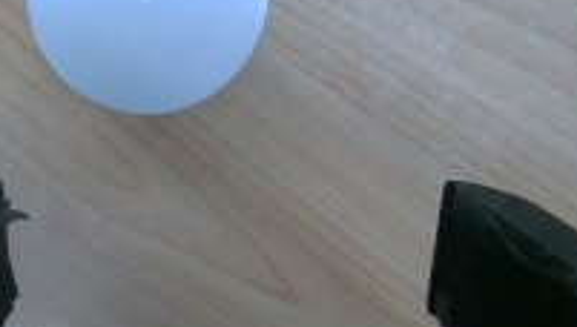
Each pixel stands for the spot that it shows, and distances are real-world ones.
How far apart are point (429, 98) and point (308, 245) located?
0.154ft

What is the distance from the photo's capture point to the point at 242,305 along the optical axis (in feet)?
0.542

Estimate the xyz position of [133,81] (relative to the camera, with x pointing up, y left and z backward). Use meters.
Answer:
(0.014, 0.026, -0.102)

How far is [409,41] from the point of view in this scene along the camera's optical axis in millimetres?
160

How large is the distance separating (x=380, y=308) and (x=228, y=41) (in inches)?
3.72

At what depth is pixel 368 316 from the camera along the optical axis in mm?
170

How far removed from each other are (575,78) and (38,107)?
0.132 meters

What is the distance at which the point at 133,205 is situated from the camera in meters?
0.158

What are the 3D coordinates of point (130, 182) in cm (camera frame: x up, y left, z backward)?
(-0.5, 4.1, -15.7)

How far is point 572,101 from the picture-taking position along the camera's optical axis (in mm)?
168

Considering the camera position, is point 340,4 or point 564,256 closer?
point 564,256

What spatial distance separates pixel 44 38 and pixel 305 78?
74mm

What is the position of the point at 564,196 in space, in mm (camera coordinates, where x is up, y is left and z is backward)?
(-9, -67, -171)

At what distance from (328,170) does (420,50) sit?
0.036m

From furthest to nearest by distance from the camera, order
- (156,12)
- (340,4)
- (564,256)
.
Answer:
(340,4) > (156,12) > (564,256)

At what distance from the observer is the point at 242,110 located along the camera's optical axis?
0.518ft

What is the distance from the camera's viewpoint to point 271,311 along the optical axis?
16.6 cm

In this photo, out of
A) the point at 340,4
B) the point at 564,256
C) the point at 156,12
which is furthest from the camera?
the point at 340,4

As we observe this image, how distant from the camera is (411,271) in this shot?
169mm

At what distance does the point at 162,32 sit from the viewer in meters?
0.102

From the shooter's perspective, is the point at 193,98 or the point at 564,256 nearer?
the point at 564,256

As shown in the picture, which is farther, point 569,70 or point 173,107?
point 569,70

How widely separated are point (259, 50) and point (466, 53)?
5.0 centimetres
